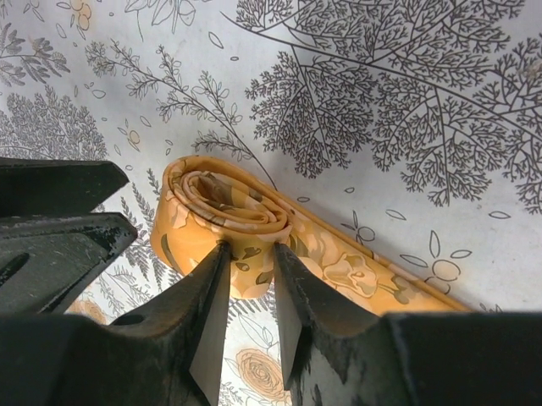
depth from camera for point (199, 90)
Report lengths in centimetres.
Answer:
16.4cm, roughly.
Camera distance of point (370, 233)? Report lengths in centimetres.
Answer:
Roughly 14.9cm.
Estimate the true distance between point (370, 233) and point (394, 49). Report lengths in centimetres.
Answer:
My estimate is 6.8cm.
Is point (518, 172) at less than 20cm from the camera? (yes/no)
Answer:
Yes.
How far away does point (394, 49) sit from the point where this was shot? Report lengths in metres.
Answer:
That's 0.119m.
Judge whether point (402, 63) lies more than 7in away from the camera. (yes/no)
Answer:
No.
